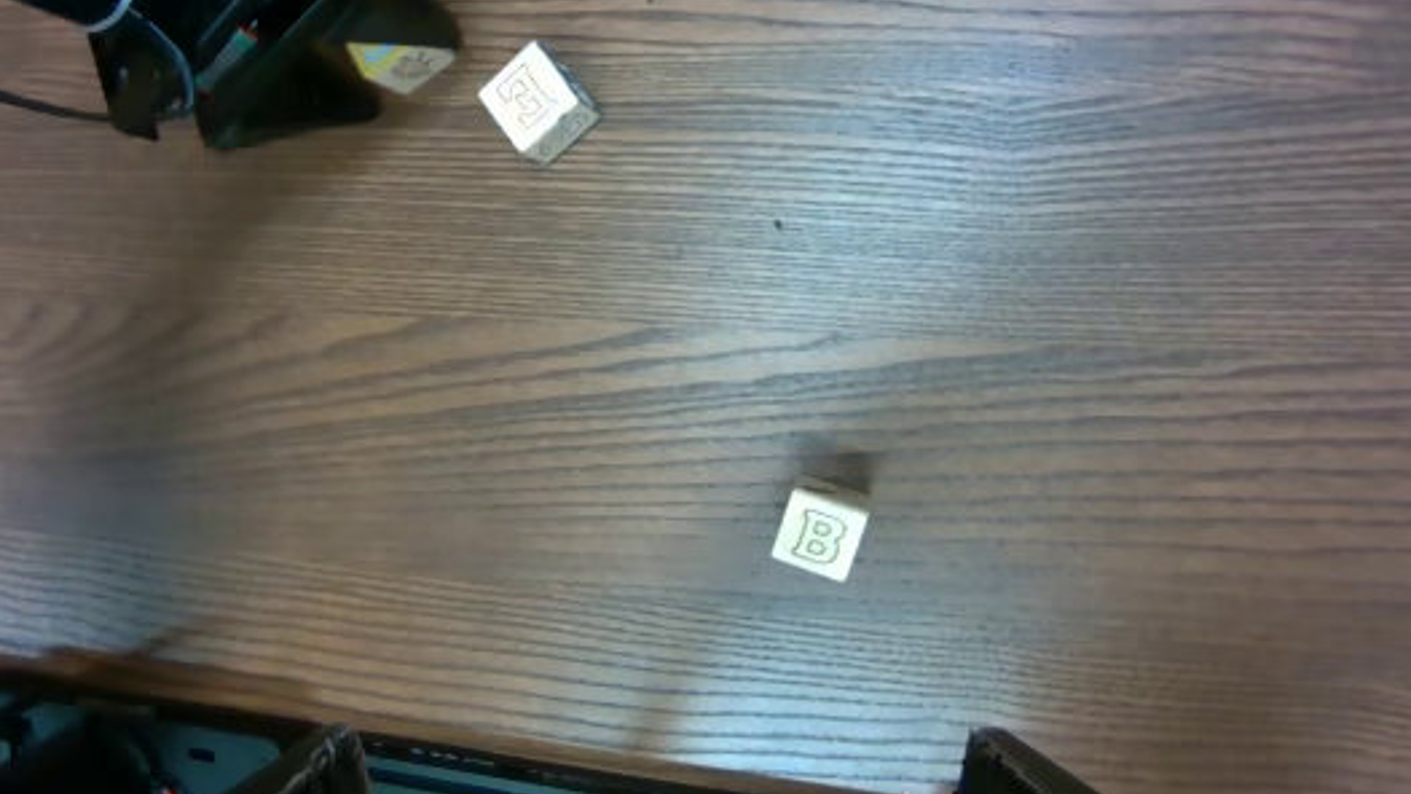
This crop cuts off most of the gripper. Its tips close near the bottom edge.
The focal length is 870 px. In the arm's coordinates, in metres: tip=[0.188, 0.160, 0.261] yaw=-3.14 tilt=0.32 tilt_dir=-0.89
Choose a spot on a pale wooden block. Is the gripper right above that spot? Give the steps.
Pale wooden block: pixel (822, 524)
Spot straight below the gripper: (799, 426)
Error right in the picture ~ 0.012 m
Error up in the picture ~ -0.033 m
Picture right, in the arm's axes = (cos(yaw), sin(yaw)) = (cos(-3.14), sin(-3.14)) = (-1.000, -0.002)
Picture up, in the arm's axes = (-sin(yaw), cos(yaw)) = (0.002, -1.000)
Move = error right * picture right + error up * picture up = 0.012 * (-1.000, -0.002) + (-0.033) * (0.002, -1.000) = (-0.012, 0.033) m
Target = tip + move = (0.188, 0.160) + (-0.012, 0.033) = (0.176, 0.193) m
Length of the move = sqrt((-0.012)**2 + 0.033**2) = 0.035 m
Lined up (within 0.02 m)? 0.035 >= 0.02, so no
